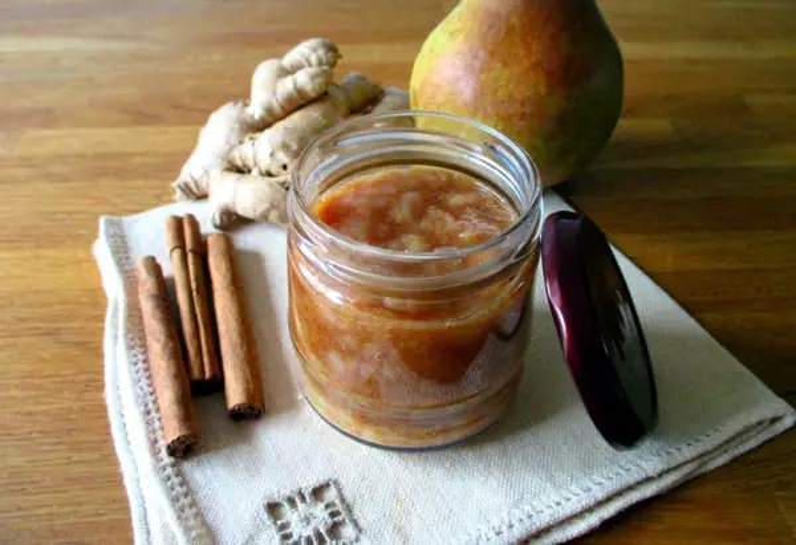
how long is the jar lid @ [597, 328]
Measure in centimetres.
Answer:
The true length of the jar lid @ [597, 328], not its pixel size, is 6.6 cm.
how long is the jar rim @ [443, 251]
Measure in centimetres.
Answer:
The true length of the jar rim @ [443, 251], not its pixel size, is 6.6 cm.
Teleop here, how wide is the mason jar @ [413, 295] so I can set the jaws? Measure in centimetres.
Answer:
The real-world width of the mason jar @ [413, 295] is close to 6.7 cm.
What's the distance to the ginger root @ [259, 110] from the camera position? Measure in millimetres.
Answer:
The distance between the lens and the ginger root @ [259, 110] is 451 mm.
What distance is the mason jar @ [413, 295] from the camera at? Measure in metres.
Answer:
The z-distance from the camera to the mason jar @ [413, 295] is 0.317 m.
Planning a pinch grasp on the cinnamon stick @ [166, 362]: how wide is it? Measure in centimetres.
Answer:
The width of the cinnamon stick @ [166, 362] is 0.9 cm.
